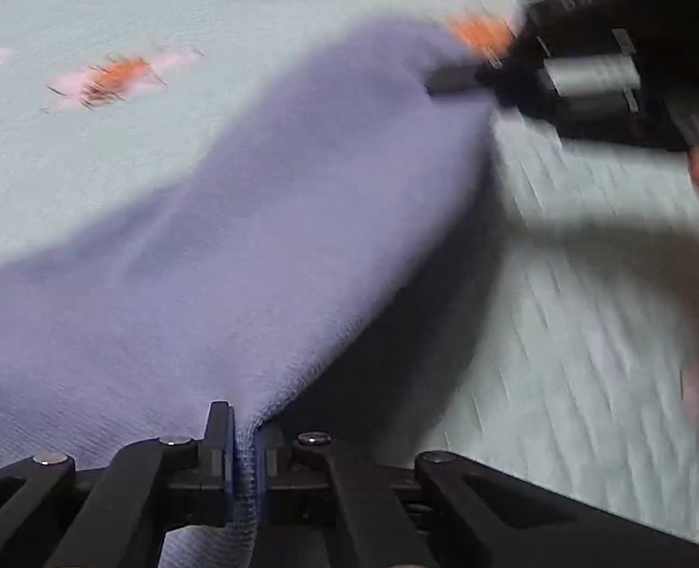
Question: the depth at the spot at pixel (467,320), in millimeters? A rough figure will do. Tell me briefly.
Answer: 272 millimetres or so.

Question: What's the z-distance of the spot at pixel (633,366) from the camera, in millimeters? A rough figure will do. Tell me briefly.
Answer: Approximately 249 millimetres.

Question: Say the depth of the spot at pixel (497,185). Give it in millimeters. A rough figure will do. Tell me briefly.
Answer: Approximately 341 millimetres.

